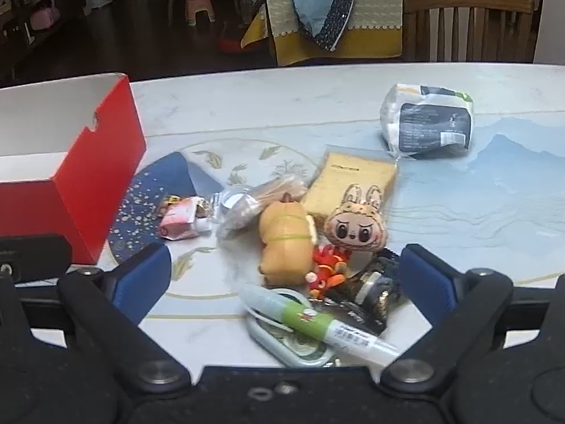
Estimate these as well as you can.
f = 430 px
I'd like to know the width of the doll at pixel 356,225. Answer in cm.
About 4.5 centimetres.
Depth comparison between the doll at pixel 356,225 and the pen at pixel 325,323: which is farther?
The doll.
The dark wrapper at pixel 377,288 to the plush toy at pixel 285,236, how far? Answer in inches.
About 3.4 inches.
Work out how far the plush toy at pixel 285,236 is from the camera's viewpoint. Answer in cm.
About 34.2 centimetres.
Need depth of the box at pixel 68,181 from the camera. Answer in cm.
About 34.5 centimetres.
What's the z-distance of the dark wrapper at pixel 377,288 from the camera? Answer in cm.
About 30.9 centimetres.
